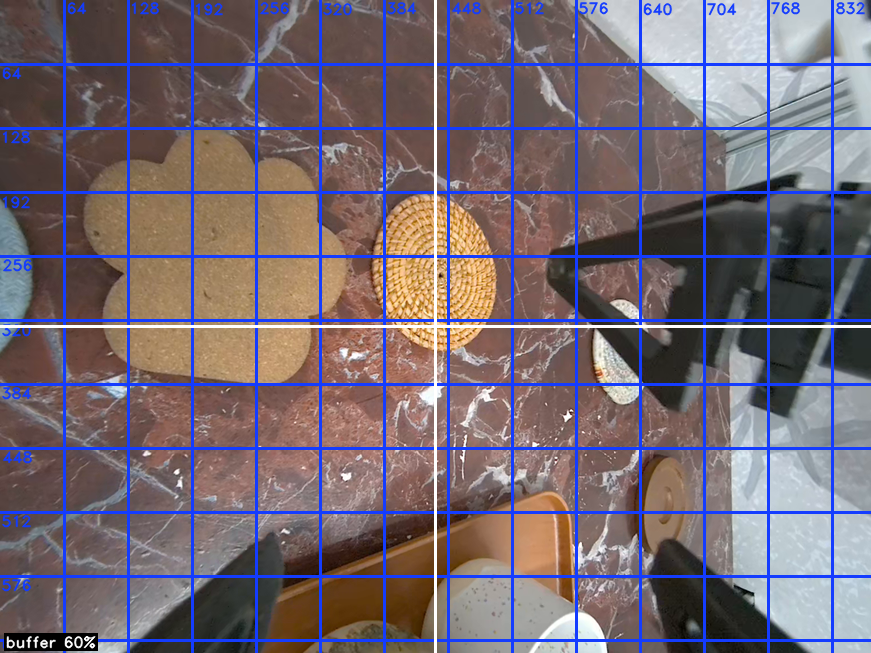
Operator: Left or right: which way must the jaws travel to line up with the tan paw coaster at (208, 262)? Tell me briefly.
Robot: Left, no doubt.
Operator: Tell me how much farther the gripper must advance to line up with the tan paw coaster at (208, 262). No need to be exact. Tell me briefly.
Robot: 134 millimetres or so.
